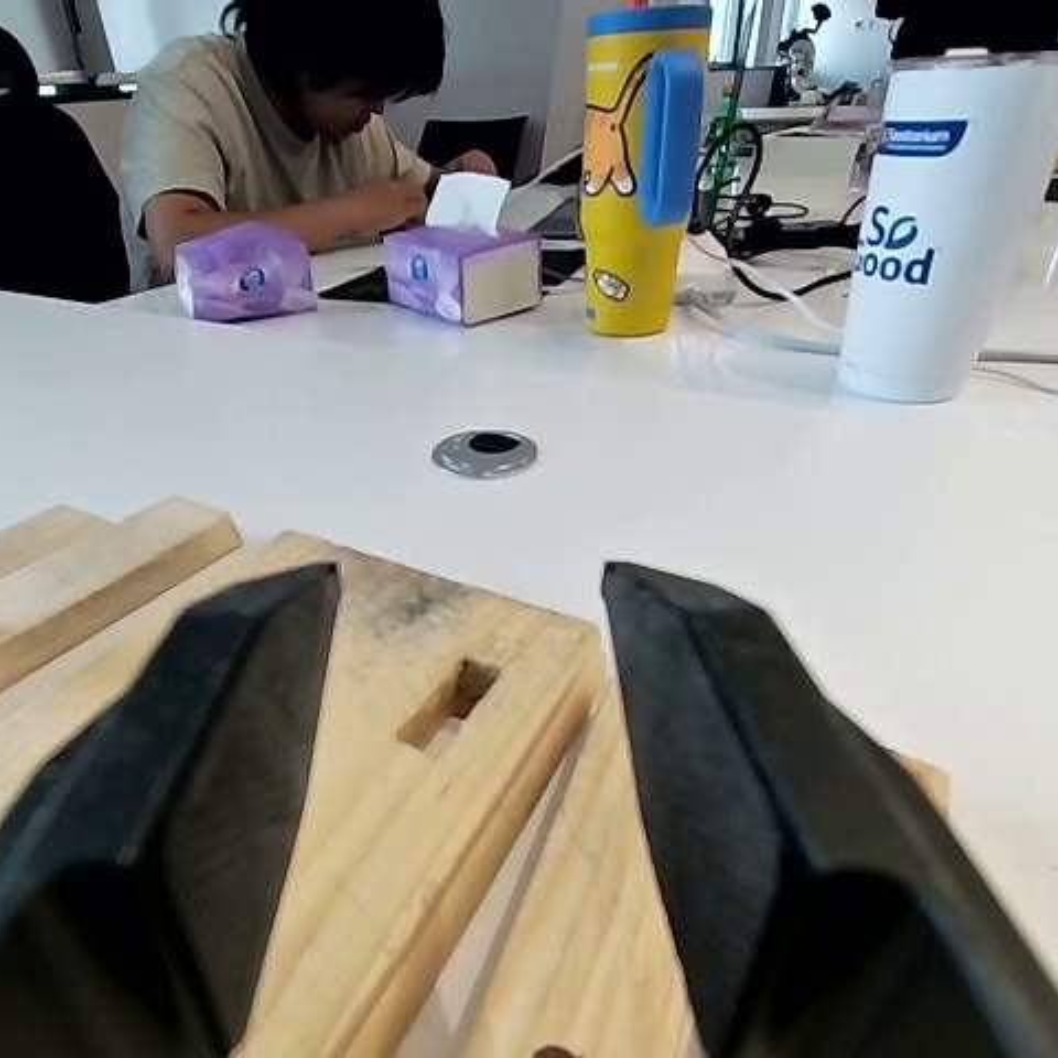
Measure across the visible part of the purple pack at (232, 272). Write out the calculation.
Physical span ≈ 12.7 cm
Opposite edges: (176, 281), (309, 262)
Span in pixels = √((309 − 176)² + (281 − 262)²) = 134 px
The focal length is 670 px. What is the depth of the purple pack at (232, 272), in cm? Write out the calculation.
Distance from the camera = focal length × physical span / span in pixels = 670 × 12.7 / 134 = 63.5 cm
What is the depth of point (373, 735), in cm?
17.2
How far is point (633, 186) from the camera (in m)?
0.468
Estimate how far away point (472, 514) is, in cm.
31.4
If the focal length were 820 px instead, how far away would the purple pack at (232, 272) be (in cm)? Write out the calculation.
Distance from the camera = focal length × physical span / span in pixels = 820 × 12.7 / 134 = 77.7 cm
